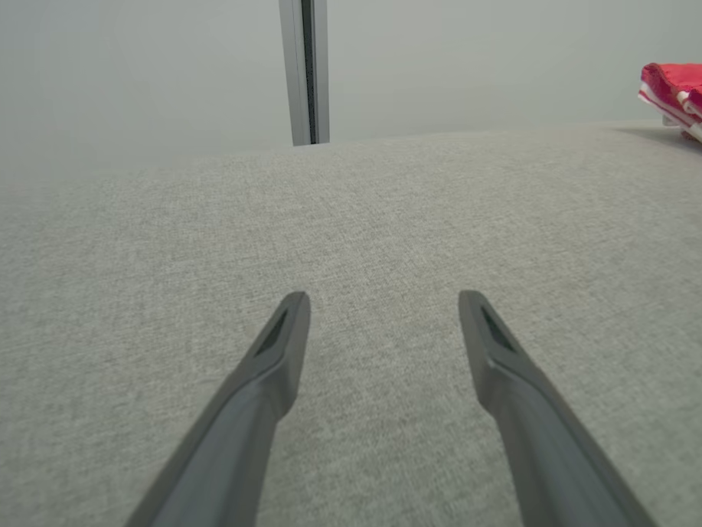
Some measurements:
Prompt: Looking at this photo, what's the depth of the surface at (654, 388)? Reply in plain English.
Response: Roughly 0.111m from the viewpoint.

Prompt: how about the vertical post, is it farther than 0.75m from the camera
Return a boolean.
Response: False

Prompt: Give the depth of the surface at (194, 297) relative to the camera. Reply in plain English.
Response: Roughly 0.150m from the viewpoint.

